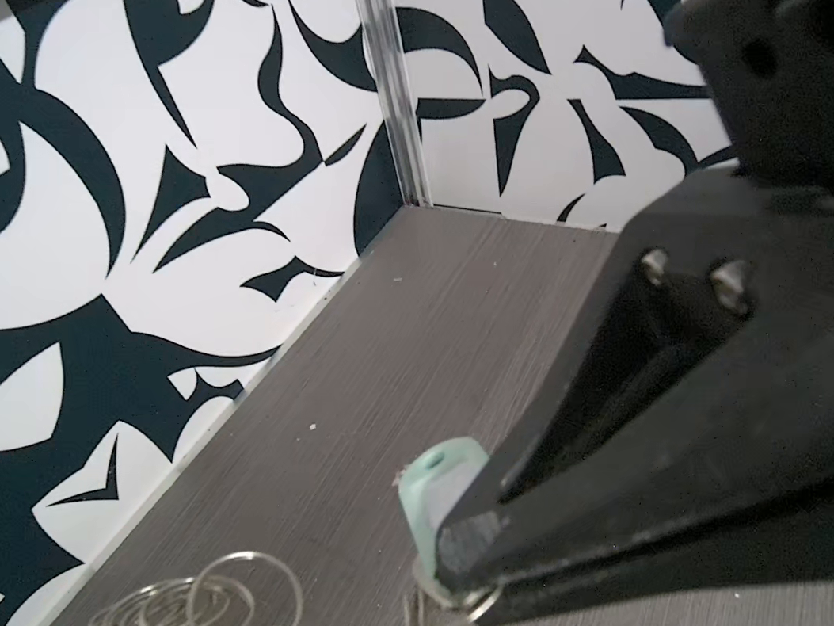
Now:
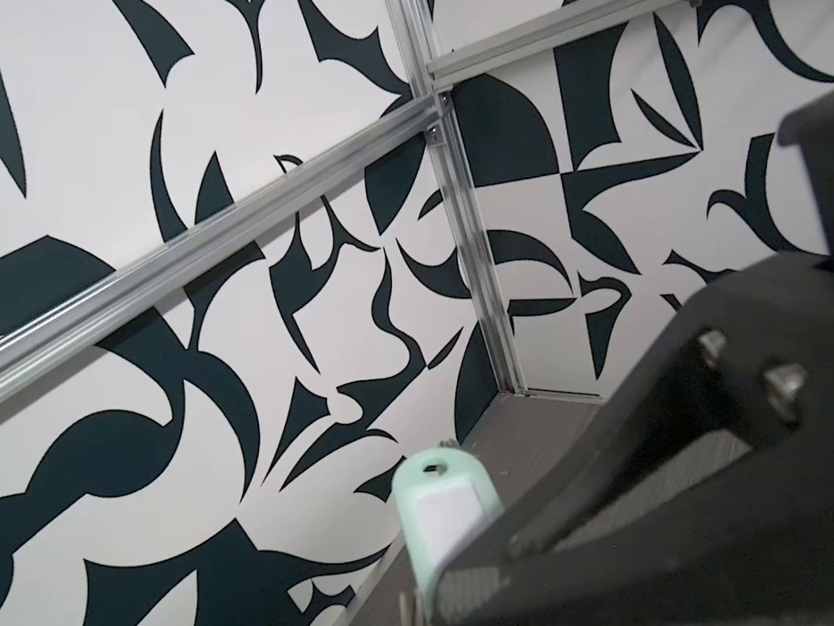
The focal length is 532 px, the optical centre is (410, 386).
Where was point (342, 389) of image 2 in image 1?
[224, 170]
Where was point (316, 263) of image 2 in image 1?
[186, 6]
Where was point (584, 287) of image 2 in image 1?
[494, 86]
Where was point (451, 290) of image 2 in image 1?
[353, 77]
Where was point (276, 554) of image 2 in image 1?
[152, 338]
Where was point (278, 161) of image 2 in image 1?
out of view
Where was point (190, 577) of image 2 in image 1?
[52, 349]
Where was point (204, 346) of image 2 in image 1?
[42, 84]
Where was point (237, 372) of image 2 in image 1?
[89, 124]
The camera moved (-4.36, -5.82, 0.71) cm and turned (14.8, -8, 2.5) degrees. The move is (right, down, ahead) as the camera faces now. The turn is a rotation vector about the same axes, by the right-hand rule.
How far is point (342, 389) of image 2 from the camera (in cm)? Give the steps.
In image 1: (224, 170)
Lens distortion: small, but non-square pixels can throw off triangulation
Depth ≈ 64.2 cm
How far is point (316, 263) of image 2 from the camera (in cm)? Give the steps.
In image 1: (186, 6)
Lens distortion: small, but non-square pixels can throw off triangulation
Depth ≈ 59.8 cm
